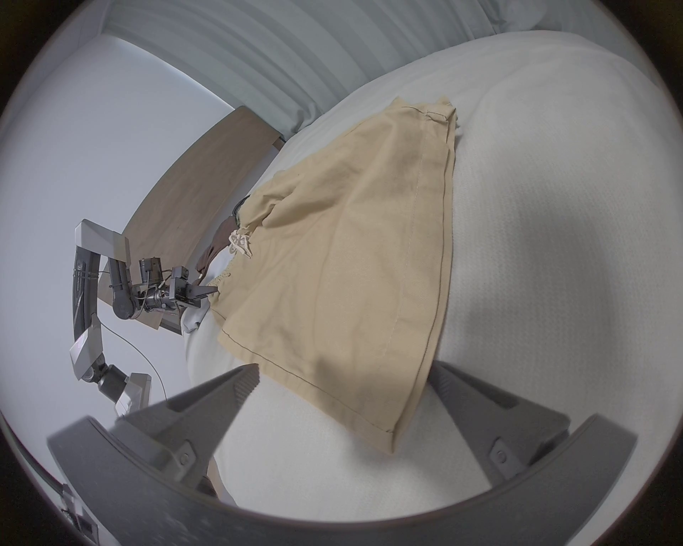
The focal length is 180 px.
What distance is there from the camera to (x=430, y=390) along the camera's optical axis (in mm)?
73

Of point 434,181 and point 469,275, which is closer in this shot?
point 469,275

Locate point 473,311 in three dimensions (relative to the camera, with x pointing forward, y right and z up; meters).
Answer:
(0.074, 0.063, -0.018)

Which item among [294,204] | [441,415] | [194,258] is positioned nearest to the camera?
[441,415]

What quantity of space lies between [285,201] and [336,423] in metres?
0.240

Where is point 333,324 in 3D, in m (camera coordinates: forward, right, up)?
(0.126, -0.005, -0.035)

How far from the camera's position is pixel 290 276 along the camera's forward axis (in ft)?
0.592

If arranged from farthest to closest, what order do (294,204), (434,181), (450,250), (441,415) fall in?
(294,204), (434,181), (450,250), (441,415)

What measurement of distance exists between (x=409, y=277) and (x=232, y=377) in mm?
105

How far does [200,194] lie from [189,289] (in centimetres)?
81.0

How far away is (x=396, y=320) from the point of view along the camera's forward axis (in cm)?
9.8

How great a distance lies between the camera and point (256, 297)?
0.182 m

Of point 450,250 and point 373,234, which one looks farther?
point 373,234

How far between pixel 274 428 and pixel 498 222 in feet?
0.688

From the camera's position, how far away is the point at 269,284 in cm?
18.5

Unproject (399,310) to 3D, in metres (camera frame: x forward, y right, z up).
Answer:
(0.099, 0.033, -0.020)

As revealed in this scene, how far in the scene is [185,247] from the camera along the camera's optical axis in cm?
78.4

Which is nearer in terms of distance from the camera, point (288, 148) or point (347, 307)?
point (347, 307)

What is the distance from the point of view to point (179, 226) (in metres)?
0.761

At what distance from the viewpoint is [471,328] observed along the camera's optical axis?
0.072 m

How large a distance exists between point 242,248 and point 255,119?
1.314 meters

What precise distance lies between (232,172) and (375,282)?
1259 mm

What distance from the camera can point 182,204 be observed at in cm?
76.9
